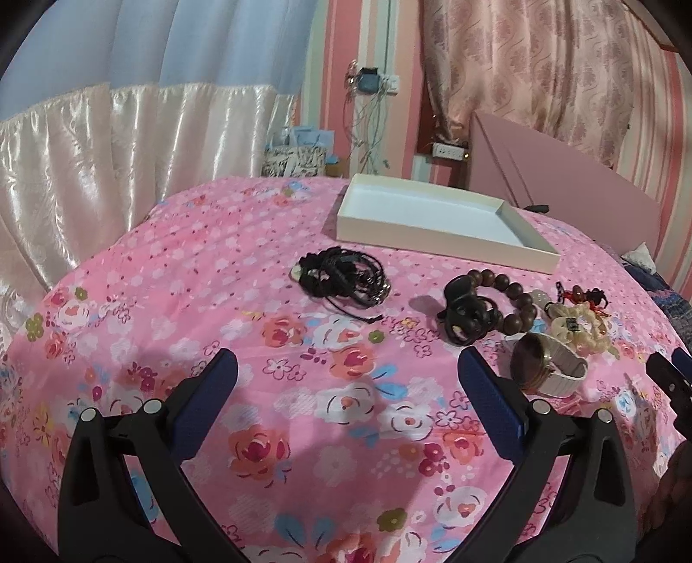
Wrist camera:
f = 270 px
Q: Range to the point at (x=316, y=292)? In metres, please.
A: 0.239 m.
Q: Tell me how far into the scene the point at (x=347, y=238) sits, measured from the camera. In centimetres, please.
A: It's roughly 32.9 cm from the lens.
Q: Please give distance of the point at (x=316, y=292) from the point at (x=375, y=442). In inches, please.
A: I'd say 5.6 in.
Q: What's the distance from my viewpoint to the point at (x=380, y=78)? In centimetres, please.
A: Looks like 91.5 cm.
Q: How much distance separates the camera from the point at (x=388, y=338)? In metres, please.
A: Roughly 0.203 m.
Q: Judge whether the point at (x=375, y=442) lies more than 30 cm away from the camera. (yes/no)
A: no
